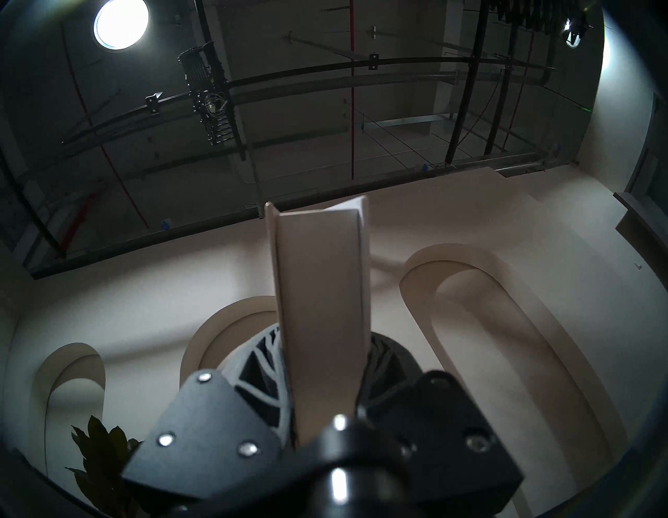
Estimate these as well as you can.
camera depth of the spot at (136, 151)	313.5 centimeters
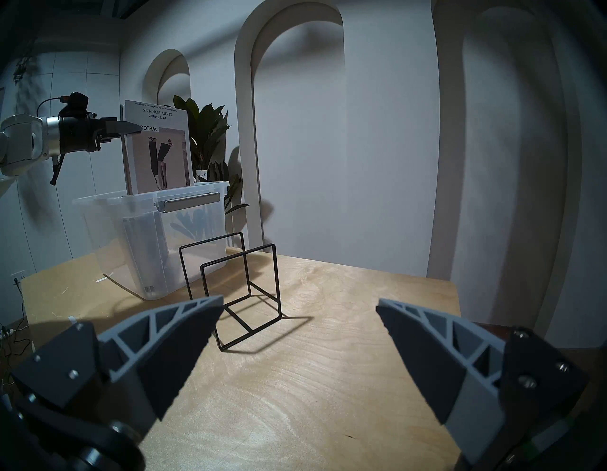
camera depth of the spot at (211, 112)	139.9 centimeters
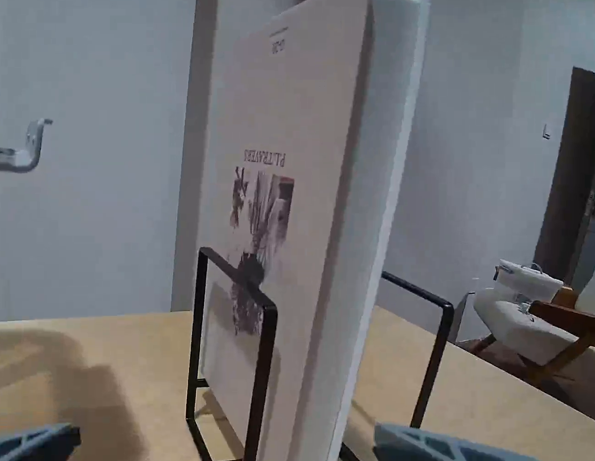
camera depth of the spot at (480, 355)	267.2 centimeters
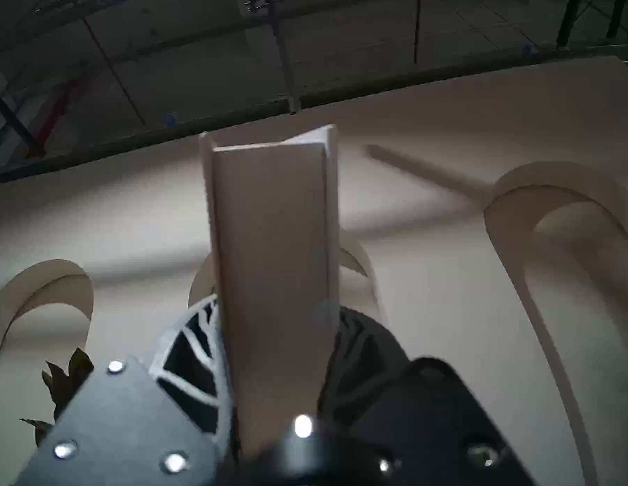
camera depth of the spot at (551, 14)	359.9 centimeters
